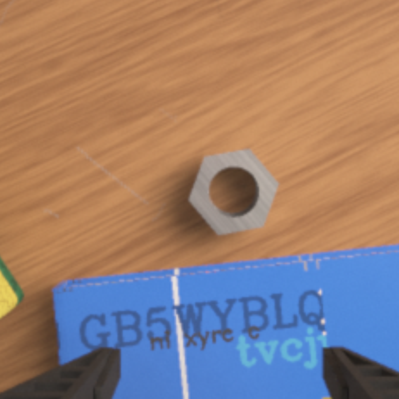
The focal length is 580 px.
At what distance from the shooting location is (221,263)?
20.4cm

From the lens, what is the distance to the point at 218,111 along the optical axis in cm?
20.0

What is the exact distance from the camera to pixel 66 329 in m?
0.194

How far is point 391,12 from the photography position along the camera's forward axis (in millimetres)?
196

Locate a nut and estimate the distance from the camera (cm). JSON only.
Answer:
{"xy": [240, 220], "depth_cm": 19.0}
